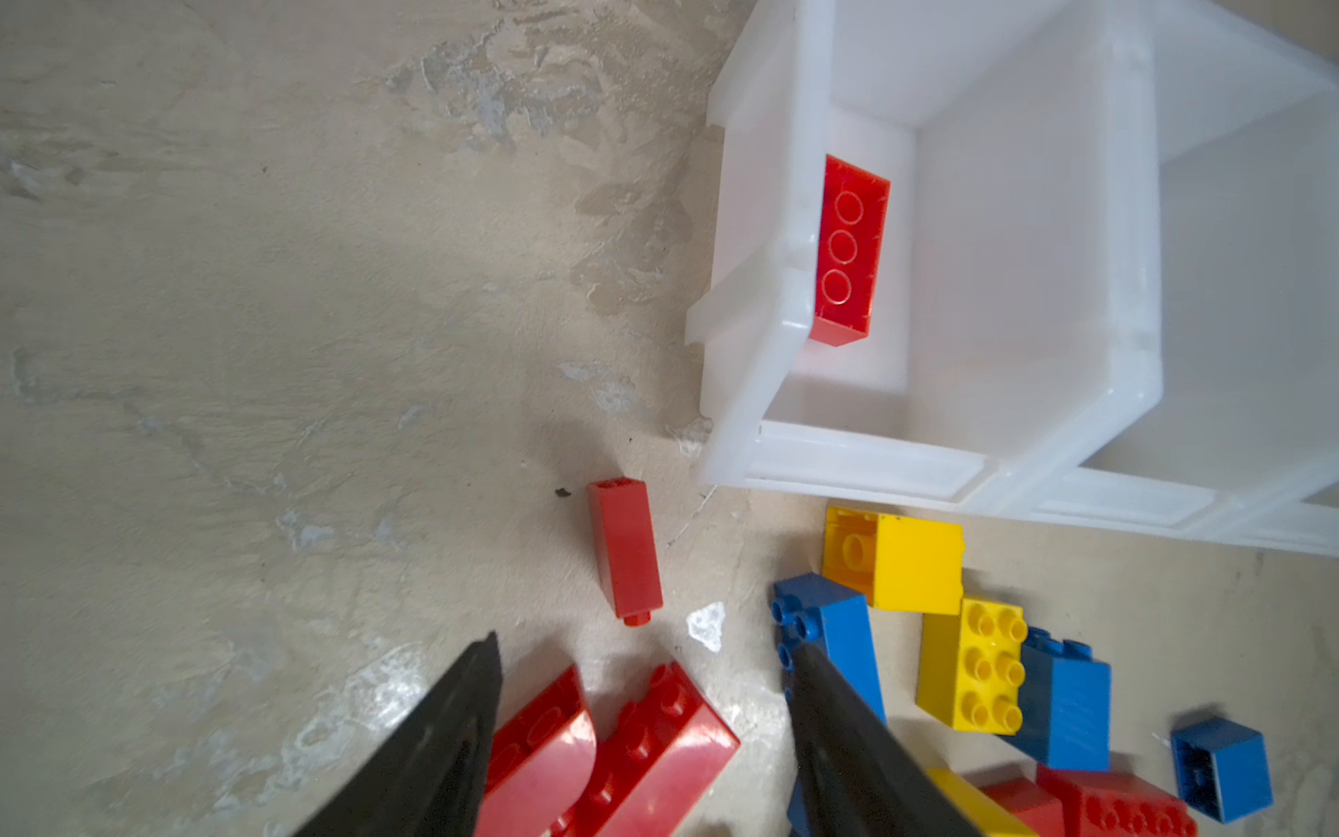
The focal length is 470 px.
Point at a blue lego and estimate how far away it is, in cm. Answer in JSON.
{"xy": [1062, 736], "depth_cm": 18.4}
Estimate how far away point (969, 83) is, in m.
0.20
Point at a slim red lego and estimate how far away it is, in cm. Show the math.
Position in the image: (621, 507)
Edges: (615, 479), (637, 625)
Apparent size = √((637 − 615)² + (625 − 479)²) = 148 px
Actual size ≈ 4.5 cm
Depth = focal length × actual size / apparent size = 470 × 4.5 / 148 = 14.3 cm
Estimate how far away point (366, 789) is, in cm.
6.1
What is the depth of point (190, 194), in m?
0.16
